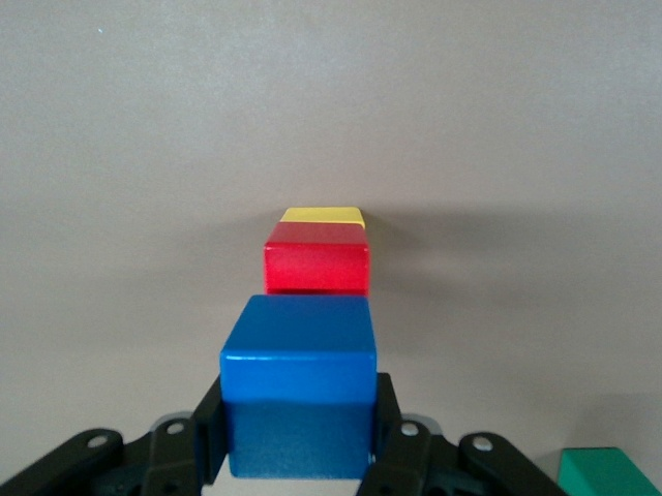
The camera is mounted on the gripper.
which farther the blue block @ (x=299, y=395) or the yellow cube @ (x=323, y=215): The yellow cube
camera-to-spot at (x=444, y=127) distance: 26.1 centimeters
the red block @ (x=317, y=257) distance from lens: 18.1 centimeters
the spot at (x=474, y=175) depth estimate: 26.9 centimeters
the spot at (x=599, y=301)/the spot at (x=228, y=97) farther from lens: The spot at (x=599, y=301)
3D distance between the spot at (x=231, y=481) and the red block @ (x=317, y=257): 26.4 centimeters
